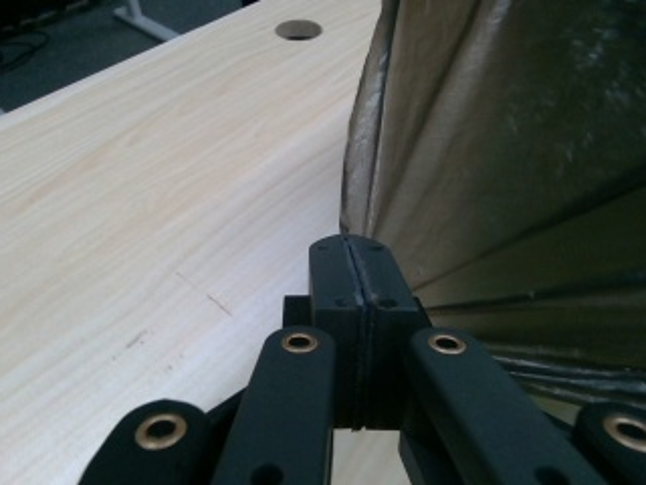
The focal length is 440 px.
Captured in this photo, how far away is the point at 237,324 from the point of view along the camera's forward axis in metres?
0.238

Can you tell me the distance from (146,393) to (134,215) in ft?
0.408

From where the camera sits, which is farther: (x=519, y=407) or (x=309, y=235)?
(x=309, y=235)

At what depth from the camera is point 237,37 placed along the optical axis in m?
0.448

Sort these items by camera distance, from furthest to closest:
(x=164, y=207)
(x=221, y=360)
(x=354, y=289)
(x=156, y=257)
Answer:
(x=164, y=207), (x=156, y=257), (x=221, y=360), (x=354, y=289)

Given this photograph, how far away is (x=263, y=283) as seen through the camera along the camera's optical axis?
255mm

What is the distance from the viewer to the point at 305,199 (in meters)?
0.300

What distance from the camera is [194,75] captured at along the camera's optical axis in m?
0.398

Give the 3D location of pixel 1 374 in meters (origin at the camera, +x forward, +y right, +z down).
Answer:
(0.214, -0.163, 0.067)

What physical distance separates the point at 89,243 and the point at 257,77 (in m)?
0.216

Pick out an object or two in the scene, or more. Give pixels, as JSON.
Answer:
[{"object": "film", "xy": [564, 152]}]

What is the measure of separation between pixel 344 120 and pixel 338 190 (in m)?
0.081

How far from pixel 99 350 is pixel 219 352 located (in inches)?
2.47

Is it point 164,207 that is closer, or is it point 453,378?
point 453,378

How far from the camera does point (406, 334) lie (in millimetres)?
81

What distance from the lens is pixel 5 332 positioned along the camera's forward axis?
22.9 cm

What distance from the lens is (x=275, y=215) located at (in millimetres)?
289

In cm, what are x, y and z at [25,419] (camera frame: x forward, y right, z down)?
(20.1, -14.2, 8.4)
